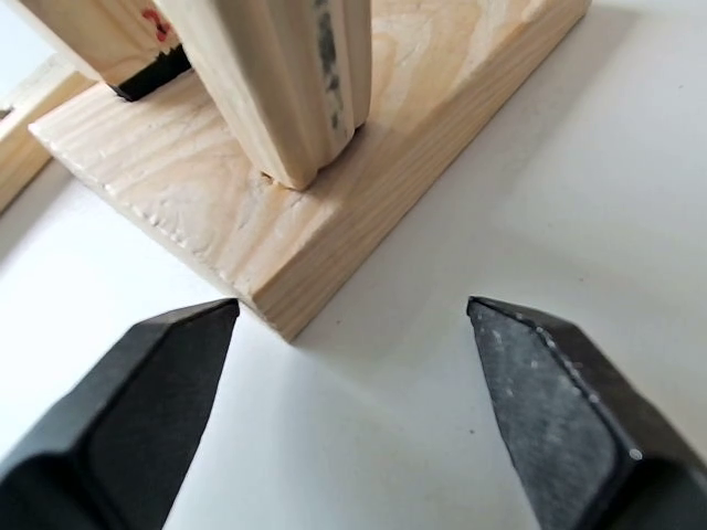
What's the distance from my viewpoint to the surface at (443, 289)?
0.109 meters.
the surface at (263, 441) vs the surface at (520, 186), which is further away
The surface at (520, 186).
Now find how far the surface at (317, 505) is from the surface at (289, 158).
0.090 meters.
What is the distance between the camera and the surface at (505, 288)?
0.106 meters.
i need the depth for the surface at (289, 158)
0.089 meters.
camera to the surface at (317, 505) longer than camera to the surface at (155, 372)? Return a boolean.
True
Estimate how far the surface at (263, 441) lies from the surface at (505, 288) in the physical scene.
0.086 meters.
